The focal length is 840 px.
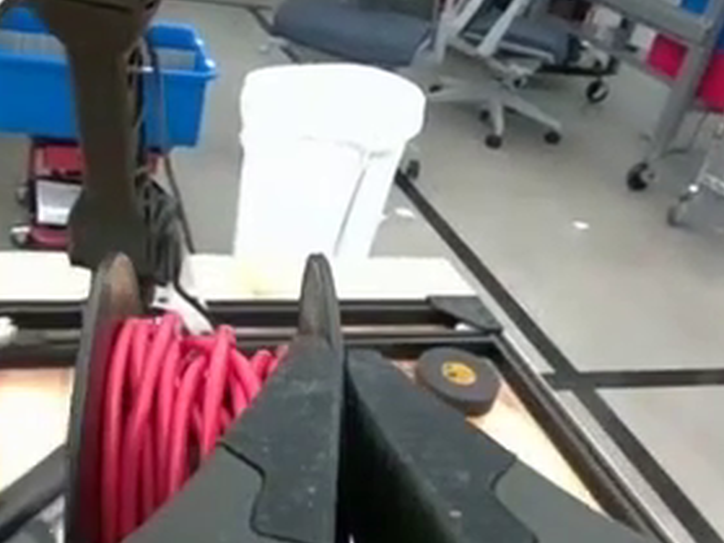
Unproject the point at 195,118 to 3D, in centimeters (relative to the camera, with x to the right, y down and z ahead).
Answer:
(-42.8, -39.2, 210.9)

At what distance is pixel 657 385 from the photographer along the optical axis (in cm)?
237.0

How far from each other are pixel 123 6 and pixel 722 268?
300.4 cm

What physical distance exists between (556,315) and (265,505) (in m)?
2.578

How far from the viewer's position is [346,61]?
9.091 feet

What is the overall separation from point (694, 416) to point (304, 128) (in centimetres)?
127.0

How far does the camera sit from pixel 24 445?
609mm

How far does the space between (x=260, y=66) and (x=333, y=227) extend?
202.6 centimetres

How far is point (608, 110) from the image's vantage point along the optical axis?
177.12 inches

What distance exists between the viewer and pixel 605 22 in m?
4.190

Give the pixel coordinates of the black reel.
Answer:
(107, 388)

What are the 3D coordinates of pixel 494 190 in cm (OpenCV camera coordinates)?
(49.2, -30.9, 328.1)

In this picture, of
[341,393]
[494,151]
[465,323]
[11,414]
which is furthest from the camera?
[494,151]

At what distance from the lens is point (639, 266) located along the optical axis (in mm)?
2986

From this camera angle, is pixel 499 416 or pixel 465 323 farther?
pixel 465 323

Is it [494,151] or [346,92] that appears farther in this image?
[494,151]

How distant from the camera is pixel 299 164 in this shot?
6.219 feet

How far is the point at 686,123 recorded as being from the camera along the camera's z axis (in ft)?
12.745
